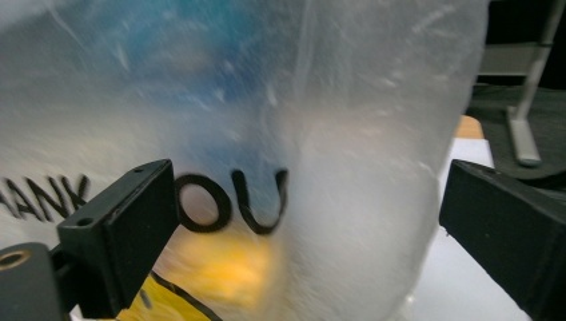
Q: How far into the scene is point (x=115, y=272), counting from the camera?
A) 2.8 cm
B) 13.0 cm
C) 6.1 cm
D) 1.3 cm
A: C
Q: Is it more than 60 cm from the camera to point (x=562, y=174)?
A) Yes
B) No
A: A
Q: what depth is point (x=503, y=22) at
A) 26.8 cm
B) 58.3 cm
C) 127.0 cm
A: C
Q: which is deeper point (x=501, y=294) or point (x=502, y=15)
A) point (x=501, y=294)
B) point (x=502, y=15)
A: B
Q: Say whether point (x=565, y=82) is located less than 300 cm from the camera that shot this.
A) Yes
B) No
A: A
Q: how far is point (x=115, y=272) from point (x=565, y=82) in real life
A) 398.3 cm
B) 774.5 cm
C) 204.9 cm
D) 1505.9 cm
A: C
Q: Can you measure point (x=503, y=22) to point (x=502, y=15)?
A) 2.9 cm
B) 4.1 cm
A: A
